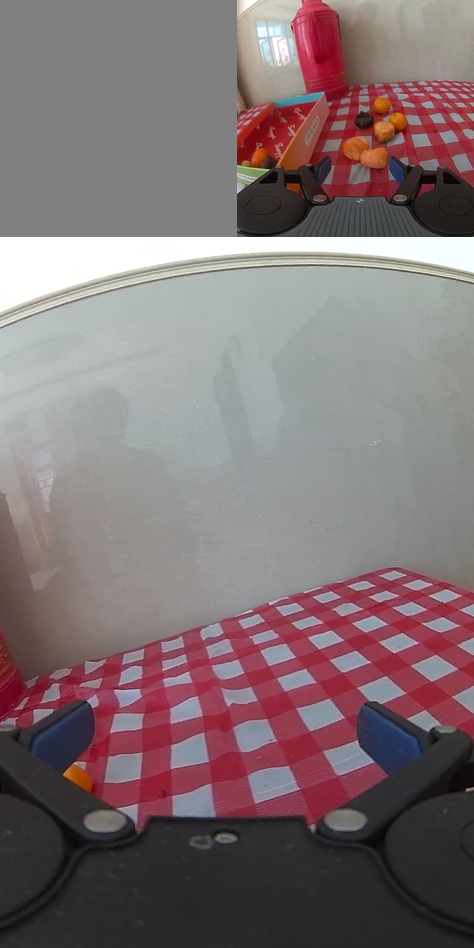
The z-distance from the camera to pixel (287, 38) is 46 cm.
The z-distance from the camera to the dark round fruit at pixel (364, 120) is 27 cm.
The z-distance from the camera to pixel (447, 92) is 38 cm.
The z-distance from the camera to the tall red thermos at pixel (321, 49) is 34 cm.
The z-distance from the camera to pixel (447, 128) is 23 cm.
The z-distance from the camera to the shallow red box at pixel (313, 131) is 24 cm.
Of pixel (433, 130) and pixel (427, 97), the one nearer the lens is pixel (433, 130).
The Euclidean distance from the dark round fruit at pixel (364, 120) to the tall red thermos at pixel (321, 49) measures 24 cm.
